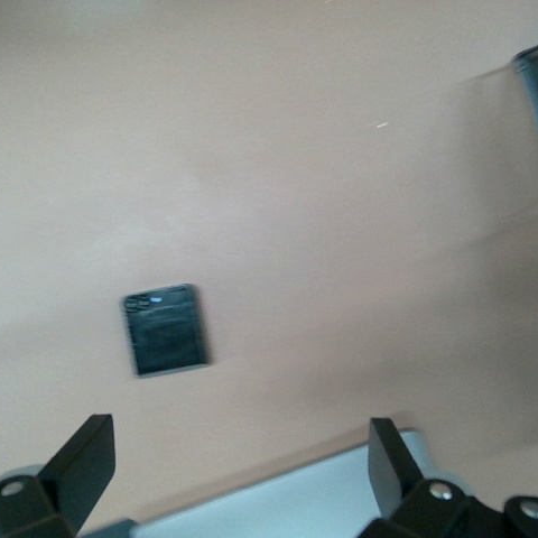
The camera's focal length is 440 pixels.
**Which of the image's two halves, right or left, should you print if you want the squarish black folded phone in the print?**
left

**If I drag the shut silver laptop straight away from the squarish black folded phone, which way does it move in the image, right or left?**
right

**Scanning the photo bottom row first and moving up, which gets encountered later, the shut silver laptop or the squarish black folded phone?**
the squarish black folded phone

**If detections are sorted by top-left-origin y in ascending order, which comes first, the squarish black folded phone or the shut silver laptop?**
the squarish black folded phone

